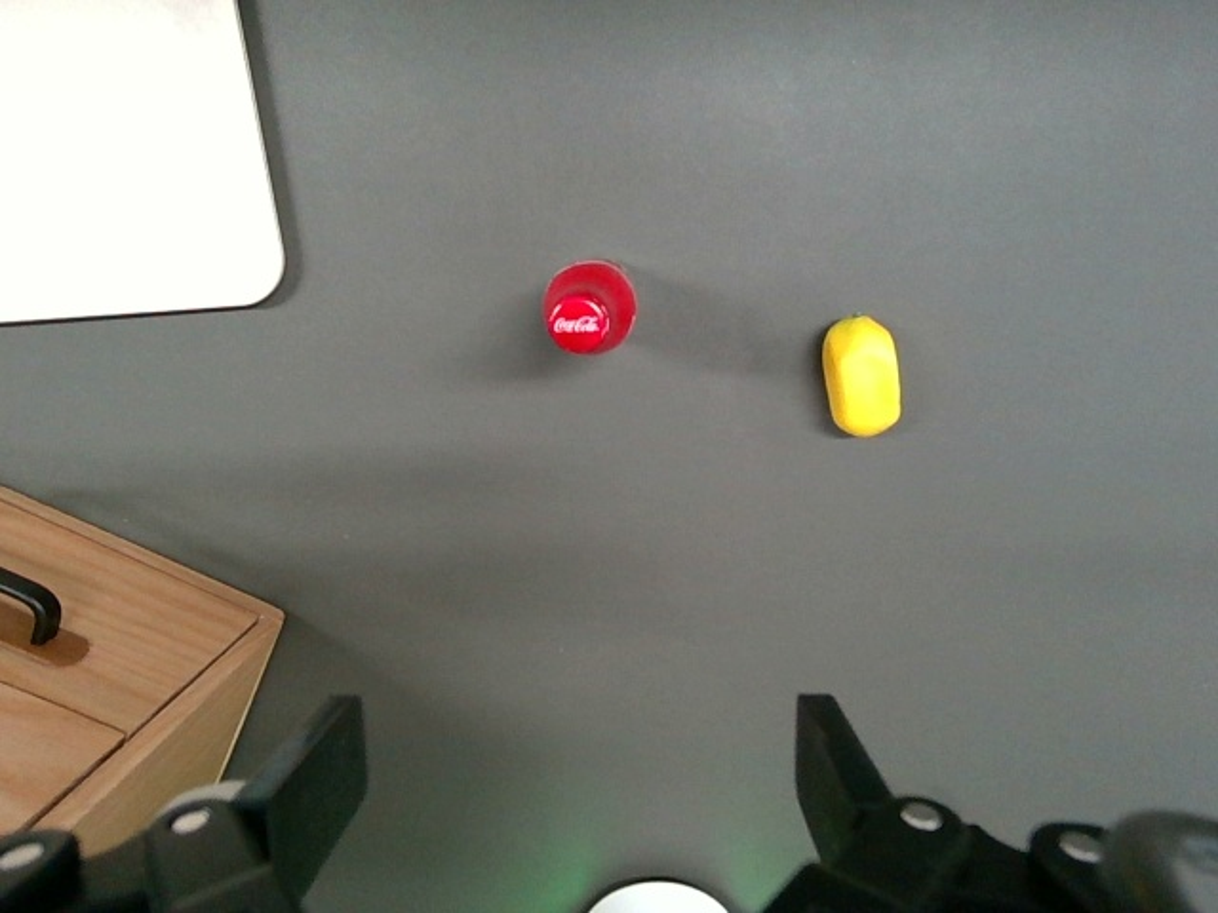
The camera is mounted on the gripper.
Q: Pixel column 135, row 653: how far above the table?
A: 10.6 cm.
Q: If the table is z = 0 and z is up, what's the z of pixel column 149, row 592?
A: 4.6 cm.
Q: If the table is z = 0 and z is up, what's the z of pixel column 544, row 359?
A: 0.0 cm.
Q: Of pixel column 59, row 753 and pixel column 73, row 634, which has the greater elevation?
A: Pixel column 59, row 753.
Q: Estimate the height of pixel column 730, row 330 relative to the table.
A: 0.0 cm.
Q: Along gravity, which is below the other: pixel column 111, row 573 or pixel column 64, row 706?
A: Pixel column 111, row 573.
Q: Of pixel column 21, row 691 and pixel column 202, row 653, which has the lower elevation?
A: Pixel column 202, row 653.
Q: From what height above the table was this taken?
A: 51.7 cm.
